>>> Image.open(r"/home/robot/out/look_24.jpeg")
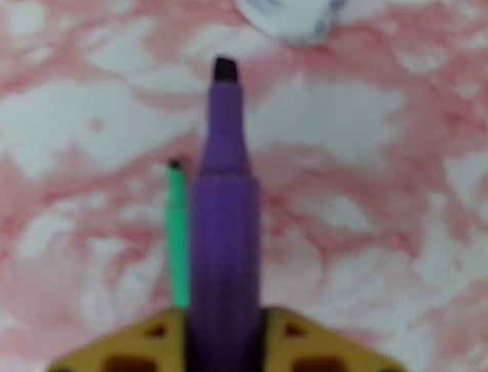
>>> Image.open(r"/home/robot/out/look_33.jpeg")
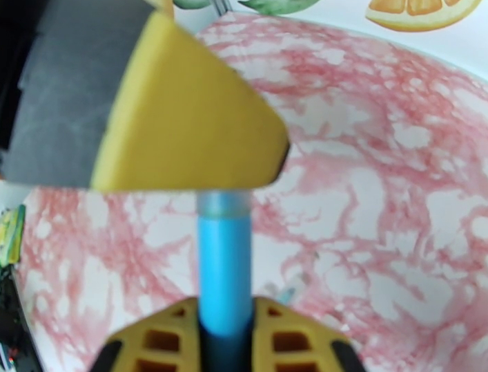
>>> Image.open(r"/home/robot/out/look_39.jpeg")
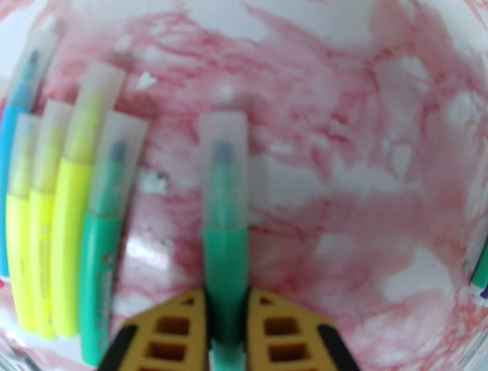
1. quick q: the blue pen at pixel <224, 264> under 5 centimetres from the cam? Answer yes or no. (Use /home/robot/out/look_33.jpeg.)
no
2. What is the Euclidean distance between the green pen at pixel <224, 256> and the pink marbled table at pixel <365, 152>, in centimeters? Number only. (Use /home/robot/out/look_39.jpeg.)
6
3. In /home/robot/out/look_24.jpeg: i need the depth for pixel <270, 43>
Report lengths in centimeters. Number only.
23
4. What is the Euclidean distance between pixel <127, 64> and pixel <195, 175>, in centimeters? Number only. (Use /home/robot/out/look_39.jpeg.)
5
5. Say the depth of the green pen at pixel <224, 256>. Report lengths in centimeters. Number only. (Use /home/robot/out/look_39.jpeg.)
8
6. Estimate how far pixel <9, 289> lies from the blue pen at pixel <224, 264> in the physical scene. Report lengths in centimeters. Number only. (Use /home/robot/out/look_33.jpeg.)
49
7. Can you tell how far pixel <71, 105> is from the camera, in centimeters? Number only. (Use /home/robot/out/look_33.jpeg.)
4
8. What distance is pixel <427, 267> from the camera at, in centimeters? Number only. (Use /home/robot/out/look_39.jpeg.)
9
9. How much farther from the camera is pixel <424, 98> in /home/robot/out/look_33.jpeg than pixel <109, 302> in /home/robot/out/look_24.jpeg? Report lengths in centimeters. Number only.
10
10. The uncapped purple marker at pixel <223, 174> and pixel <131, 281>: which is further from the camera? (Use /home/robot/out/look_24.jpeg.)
pixel <131, 281>
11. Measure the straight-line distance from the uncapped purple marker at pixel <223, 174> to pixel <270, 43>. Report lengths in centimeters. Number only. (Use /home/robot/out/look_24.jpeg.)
17
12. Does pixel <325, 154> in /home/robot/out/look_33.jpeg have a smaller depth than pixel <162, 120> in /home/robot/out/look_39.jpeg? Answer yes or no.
no
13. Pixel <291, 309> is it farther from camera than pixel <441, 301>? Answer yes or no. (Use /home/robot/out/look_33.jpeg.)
no
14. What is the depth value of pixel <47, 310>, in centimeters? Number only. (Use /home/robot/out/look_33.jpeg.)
30
